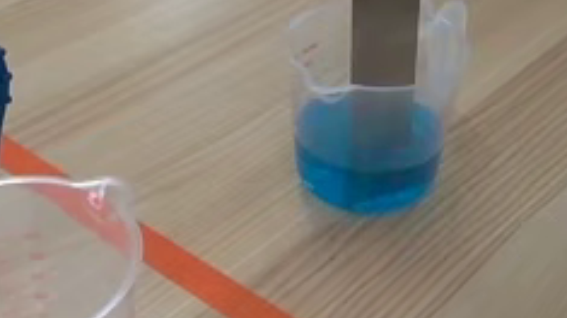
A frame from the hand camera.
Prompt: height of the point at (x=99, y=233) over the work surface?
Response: 7.4 centimetres.

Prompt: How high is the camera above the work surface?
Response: 30.9 centimetres.

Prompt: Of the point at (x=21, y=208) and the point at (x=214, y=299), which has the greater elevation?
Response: The point at (x=21, y=208).

